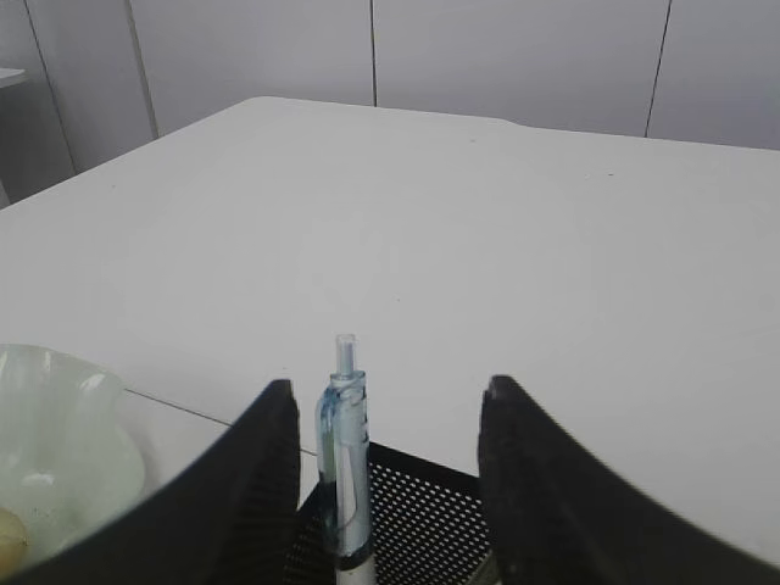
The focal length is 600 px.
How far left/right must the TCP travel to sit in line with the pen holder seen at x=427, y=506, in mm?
right: 13
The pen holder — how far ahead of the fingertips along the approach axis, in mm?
38
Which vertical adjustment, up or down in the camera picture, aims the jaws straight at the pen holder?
down
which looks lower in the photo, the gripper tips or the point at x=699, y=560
the point at x=699, y=560
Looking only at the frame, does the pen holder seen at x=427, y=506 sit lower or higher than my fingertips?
lower
